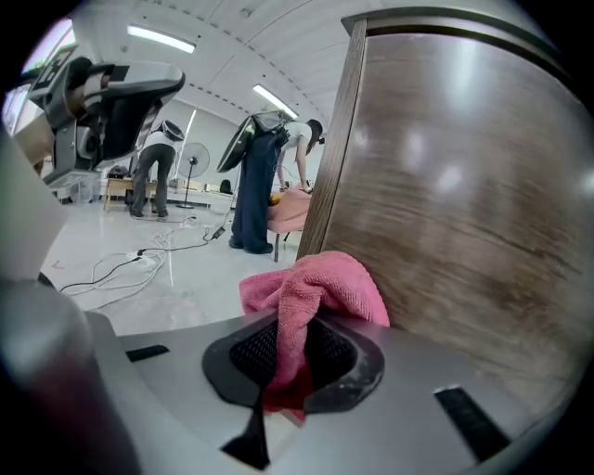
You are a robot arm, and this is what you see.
Measured from the camera, the closer of the surface at x=268, y=211 and the surface at x=219, y=277 is the surface at x=219, y=277.
The surface at x=175, y=302 has a depth from the camera of 0.436 metres.
Seen from the camera, the surface at x=300, y=131 lies at a depth of 1.002 metres.
The surface at x=268, y=211 lies at a distance from the surface at x=219, y=277 of about 0.647 metres.
The surface at x=265, y=212 is at a depth of 1.118 metres.
Measured from the camera, the farther of the surface at x=200, y=221 and the surface at x=242, y=220 is the surface at x=200, y=221.
